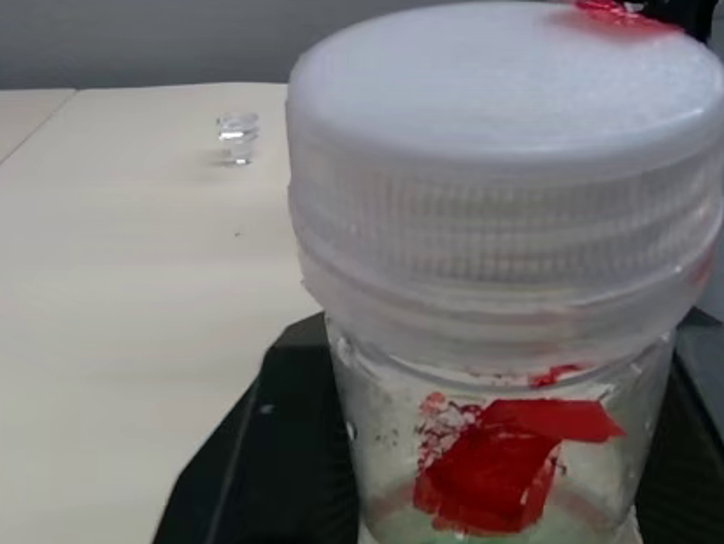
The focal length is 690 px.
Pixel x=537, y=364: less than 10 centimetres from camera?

Yep

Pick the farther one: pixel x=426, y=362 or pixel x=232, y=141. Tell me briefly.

In this photo, of pixel x=426, y=362 and pixel x=232, y=141, the more distant one is pixel x=232, y=141.

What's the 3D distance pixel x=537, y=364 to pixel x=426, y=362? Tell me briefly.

The straight-line distance between pixel x=537, y=364 and pixel x=426, y=362 is 0.9 centimetres.

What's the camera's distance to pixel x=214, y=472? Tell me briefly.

Looking through the camera, pixel x=214, y=472 is about 6.2 centimetres away.

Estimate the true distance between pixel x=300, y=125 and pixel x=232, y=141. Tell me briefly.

Going straight from pixel x=300, y=125 to pixel x=232, y=141 covers 45.3 centimetres.

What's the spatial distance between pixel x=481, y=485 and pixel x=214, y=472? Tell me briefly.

The distance of pixel x=481, y=485 from pixel x=214, y=472 is about 2.4 centimetres.

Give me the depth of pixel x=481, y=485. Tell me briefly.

Pixel x=481, y=485 appears at a camera distance of 6.2 centimetres.

